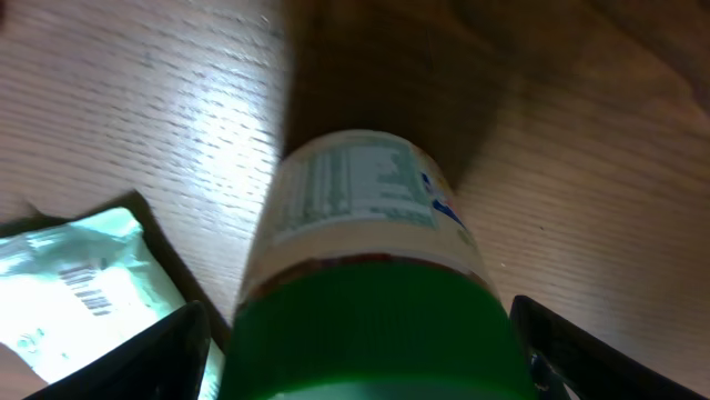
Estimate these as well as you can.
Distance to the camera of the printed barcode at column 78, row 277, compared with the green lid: farther.
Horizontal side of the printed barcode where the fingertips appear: right
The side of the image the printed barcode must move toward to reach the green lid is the right.
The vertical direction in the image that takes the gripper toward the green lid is up.
